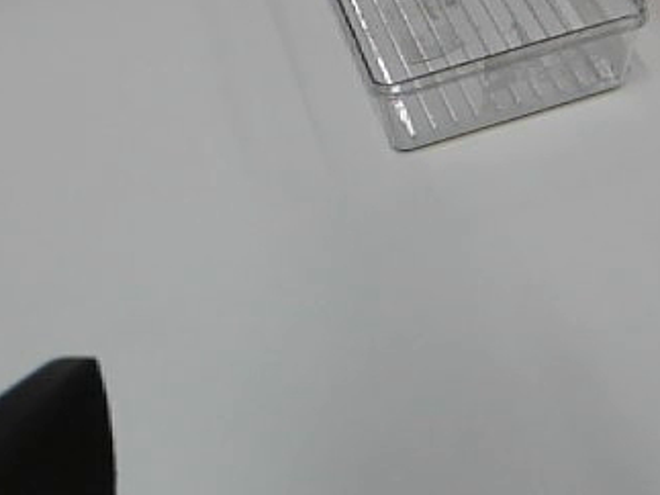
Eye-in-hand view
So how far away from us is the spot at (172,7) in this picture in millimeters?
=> I'd say 558 mm.
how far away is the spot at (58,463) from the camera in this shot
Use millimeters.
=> Its depth is about 110 mm.
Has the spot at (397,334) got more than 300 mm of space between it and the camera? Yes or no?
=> Yes.
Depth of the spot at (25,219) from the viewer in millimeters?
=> Somewhere near 481 mm.
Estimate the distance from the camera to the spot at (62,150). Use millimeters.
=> Estimated at 504 mm.
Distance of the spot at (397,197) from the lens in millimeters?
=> I'd say 457 mm.
